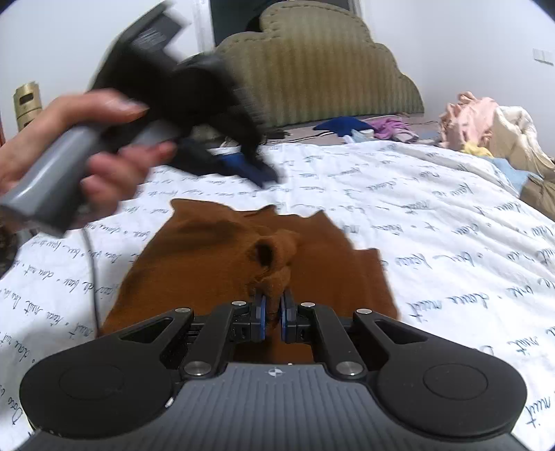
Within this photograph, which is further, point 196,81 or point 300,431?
point 196,81

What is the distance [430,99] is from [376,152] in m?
1.77

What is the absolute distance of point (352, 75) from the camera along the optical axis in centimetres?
135.9

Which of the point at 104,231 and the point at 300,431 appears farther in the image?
the point at 104,231

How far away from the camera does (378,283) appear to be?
0.715 feet

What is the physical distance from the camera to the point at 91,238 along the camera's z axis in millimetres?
377

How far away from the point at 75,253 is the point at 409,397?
490mm

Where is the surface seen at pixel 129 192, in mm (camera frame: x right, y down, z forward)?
(-118, -32, 175)

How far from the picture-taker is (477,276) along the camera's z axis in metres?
0.22

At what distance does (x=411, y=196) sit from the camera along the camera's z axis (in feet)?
1.25

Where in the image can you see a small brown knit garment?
(215, 264)

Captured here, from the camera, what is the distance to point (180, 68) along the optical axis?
0.464 ft

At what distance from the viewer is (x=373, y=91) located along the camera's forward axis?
1487mm

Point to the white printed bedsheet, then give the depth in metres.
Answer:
(434, 215), 0.331 metres

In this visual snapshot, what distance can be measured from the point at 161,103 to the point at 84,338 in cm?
25.1

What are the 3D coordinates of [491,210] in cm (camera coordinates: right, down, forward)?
(34.2, -3.7, 30.7)

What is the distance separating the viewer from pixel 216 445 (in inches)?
1.30

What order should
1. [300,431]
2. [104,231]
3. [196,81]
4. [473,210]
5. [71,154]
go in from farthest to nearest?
[104,231]
[473,210]
[196,81]
[71,154]
[300,431]

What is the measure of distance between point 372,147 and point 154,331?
655 millimetres

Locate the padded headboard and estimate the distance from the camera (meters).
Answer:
(312,66), 1.216 meters
